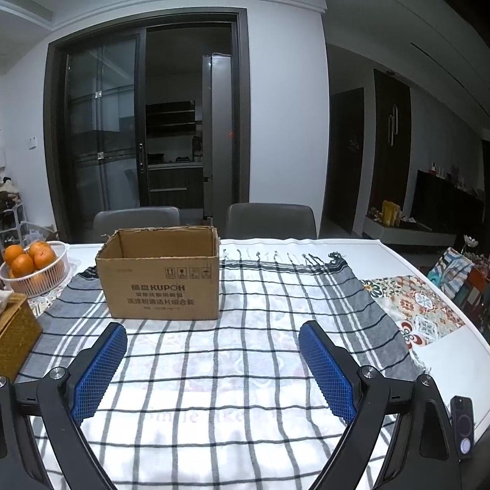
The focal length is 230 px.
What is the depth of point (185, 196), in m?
3.432
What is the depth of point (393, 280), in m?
0.564
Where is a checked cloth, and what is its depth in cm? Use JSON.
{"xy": [246, 376], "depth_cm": 34.2}
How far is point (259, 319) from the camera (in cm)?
46.5
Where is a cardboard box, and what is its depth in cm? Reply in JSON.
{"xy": [160, 274], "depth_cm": 40.5}
